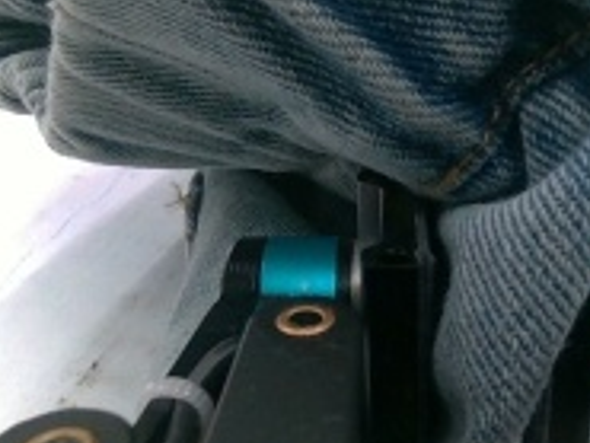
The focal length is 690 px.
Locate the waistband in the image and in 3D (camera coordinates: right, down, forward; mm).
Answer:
[358, 4], at (8, -28, 88)

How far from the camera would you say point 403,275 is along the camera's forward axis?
0.275 feet

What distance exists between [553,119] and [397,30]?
0.99 inches

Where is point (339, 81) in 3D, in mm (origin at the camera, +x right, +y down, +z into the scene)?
(6, -19, 94)

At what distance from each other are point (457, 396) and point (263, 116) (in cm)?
5.2

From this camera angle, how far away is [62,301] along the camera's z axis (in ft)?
0.615

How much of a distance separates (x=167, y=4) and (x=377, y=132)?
28mm

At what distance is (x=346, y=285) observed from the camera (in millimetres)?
87

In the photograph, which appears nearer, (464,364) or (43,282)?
(464,364)

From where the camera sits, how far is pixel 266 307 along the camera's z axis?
3.15 inches

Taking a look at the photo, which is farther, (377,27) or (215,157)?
(215,157)

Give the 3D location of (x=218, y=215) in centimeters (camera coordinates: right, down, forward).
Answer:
(-1.7, -0.2, 16.4)

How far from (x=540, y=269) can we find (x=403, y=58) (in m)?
0.034

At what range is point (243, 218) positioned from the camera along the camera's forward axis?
0.512 ft

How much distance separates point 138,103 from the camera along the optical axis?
0.101 m

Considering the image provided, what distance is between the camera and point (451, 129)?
7.9cm

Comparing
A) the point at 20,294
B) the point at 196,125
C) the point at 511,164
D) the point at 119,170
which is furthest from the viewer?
the point at 119,170

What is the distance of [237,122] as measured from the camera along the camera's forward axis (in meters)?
0.101
